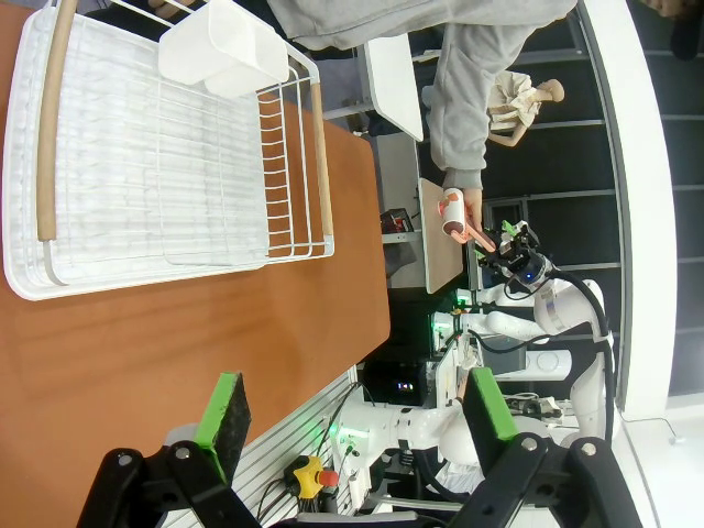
1. For this image, determine the depth of the table located at x=166, y=331.
443 mm.
2. For this image, determine the depth of the surface at x=24, y=389.
264 mm.
3. For this image, determine the depth of the surface at x=576, y=242.
3417 mm.
